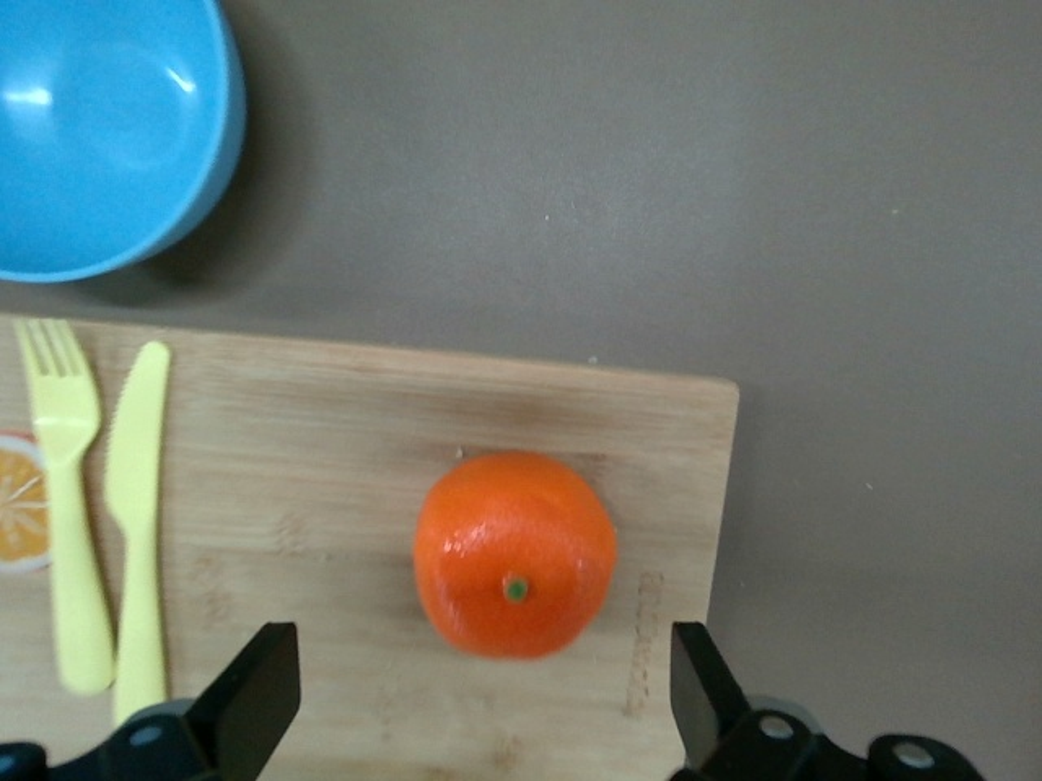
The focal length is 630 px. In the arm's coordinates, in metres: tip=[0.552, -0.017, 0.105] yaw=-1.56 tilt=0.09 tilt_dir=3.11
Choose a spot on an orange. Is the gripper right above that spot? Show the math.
Orange: at (516, 555)
Spot straight below the gripper: (495, 560)
Offset right in the picture ≈ 0.007 m
Offset up in the picture ≈ 0.001 m
Picture right, in the arm's axes = (cos(yaw), sin(yaw)) = (cos(-1.56), sin(-1.56)) = (0.011, -1.000)
Picture up, in the arm's axes = (-sin(yaw), cos(yaw)) = (1.000, 0.011)
Move = offset right * picture right + offset up * picture up = 0.007 * (0.011, -1.000) + 0.001 * (1.000, 0.011) = (0.001, -0.007) m
Target = tip + move = (0.552, -0.017) + (0.001, -0.007) = (0.553, -0.024) m
Distance to move = sqrt(0.001^2 + (-0.007)^2) = 0.007 m
Lined up (within 0.02 m)? 0.007 < 0.02, so yes
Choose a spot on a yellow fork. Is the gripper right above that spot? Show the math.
Yellow fork: at (62, 488)
Spot straight below the gripper: (495, 560)
Offset right in the picture ≈ -0.178 m
Offset up in the picture ≈ 0.011 m
Picture right, in the arm's axes = (cos(yaw), sin(yaw)) = (cos(-1.56), sin(-1.56)) = (0.011, -1.000)
Picture up, in the arm's axes = (-sin(yaw), cos(yaw)) = (1.000, 0.011)
Move = offset right * picture right + offset up * picture up = -0.178 * (0.011, -1.000) + 0.011 * (1.000, 0.011) = (0.009, 0.178) m
Target = tip + move = (0.552, -0.017) + (0.009, 0.178) = (0.561, 0.161) m
Distance to move = sqrt(0.009^2 + 0.178^2) = 0.178 m
Lined up (within 0.02 m)? 0.178 >= 0.02, so no
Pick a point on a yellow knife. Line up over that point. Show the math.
Yellow knife: at (140, 506)
Spot straight below the gripper: (495, 560)
Offset right in the picture ≈ -0.149 m
Offset up in the picture ≈ 0.002 m
Picture right, in the arm's axes = (cos(yaw), sin(yaw)) = (cos(-1.56), sin(-1.56)) = (0.011, -1.000)
Picture up, in the arm's axes = (-sin(yaw), cos(yaw)) = (1.000, 0.011)
Move = offset right * picture right + offset up * picture up = -0.149 * (0.011, -1.000) + 0.002 * (1.000, 0.011) = (0.000, 0.149) m
Target = tip + move = (0.552, -0.017) + (0.000, 0.149) = (0.552, 0.132) m
Distance to move = sqrt(0.000^2 + 0.149^2) = 0.149 m
Lined up before the move (within 0.02 m)? 0.149 >= 0.02, so no
